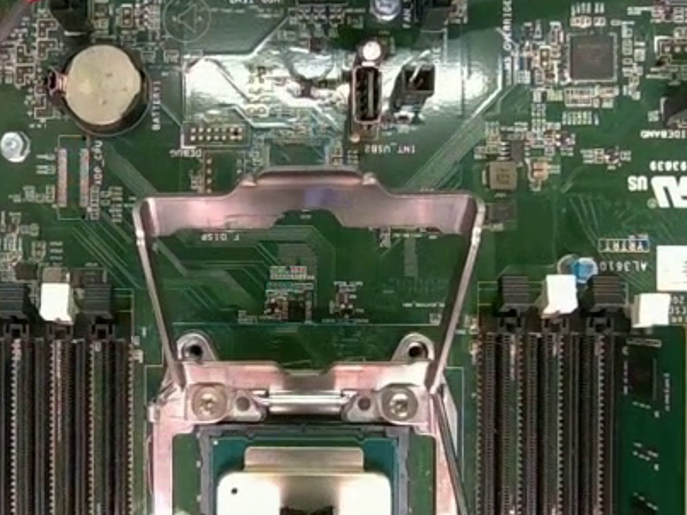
<question>Please report the distance between the lens and the cpu located at (246, 505). Give it in centimeters. A rough figure will do.</question>
<answer>Looks like 16 cm.</answer>
<question>Give me the range from the camera to pixel (578, 256). Give it in centimeters. A rough figure will do.</question>
<answer>I'd say 18 cm.</answer>
<question>What depth does the camera see pixel (222, 181) at? Give it in centimeters. A rough figure will do.</question>
<answer>17 cm.</answer>
<question>What's the distance from my viewpoint to pixel (80, 300)? Give it in centimeters. A rough figure will do.</question>
<answer>It's 16 cm away.</answer>
<question>Distance of pixel (663, 205) from the lens? Give it in centimeters. A rough figure will do.</question>
<answer>Looks like 18 cm.</answer>
<question>What's the camera depth reading for pixel (31, 271)? Give it in centimeters. A rough figure will do.</question>
<answer>The camera is 17 cm from pixel (31, 271).</answer>
